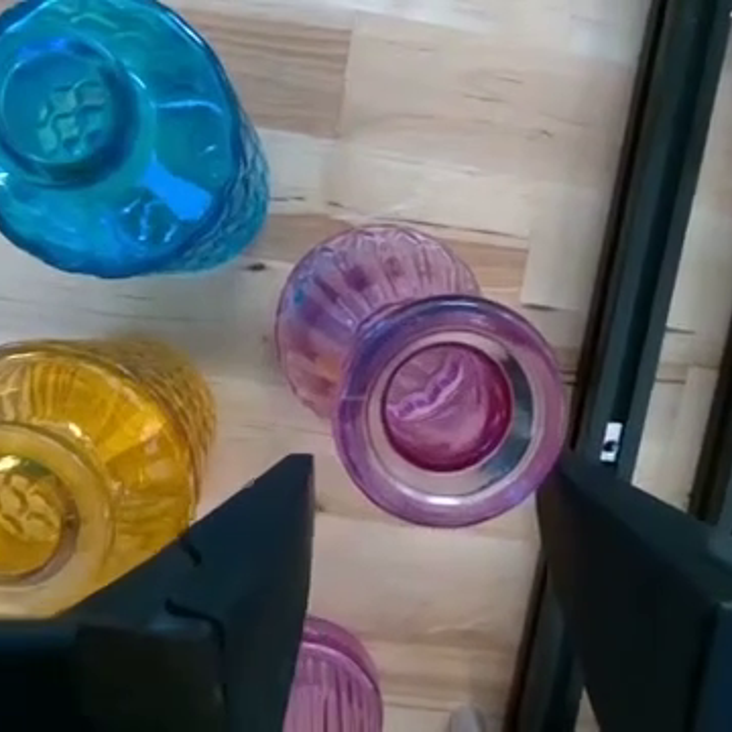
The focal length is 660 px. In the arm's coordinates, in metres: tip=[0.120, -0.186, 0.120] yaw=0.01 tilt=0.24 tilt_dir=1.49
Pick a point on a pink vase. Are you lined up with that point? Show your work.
Pink vase: at (417, 362)
Where the gripper would land: (428, 479)
Gap right in the picture: about -0.003 m
Gap up in the picture: about 0.020 m
Picture right, in the arm's axes = (cos(yaw), sin(yaw)) = (cos(0.01), sin(0.01)) = (1.000, 0.010)
Picture up, in the arm's axes = (-sin(yaw), cos(yaw)) = (-0.010, 1.000)
Move = gap right * picture right + gap up * picture up = -0.003 * (1.000, 0.010) + 0.020 * (-0.010, 1.000) = (-0.003, 0.020) m
New position = tip + move = (0.120, -0.186) + (-0.003, 0.020) = (0.117, -0.166) m
Distance to move = sqrt((-0.003)^2 + 0.020^2) = 0.02022 m
Lined up (within 0.02 m)? 0.02022 >= 0.02, so no
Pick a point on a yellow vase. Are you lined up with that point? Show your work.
Yellow vase: at (59, 430)
Where the gripper would land: (428, 479)
Gap right in the picture: about -0.078 m
Gap up in the picture: about -0.001 m
Picture right, in the arm's axes = (cos(yaw), sin(yaw)) = (cos(0.01), sin(0.01)) = (1.000, 0.010)
Picture up, in the arm's axes = (-sin(yaw), cos(yaw)) = (-0.010, 1.000)
Move = gap right * picture right + gap up * picture up = -0.078 * (1.000, 0.010) + (-0.001) * (-0.010, 1.000) = (-0.078, -0.002) m
New position = tip + move = (0.120, -0.186) + (-0.078, -0.002) = (0.042, -0.188) m
Distance to move = sqrt((-0.078)^2 + (-0.002)^2) = 0.078 m
Lined up (within 0.02 m)? 0.078 >= 0.02, so no
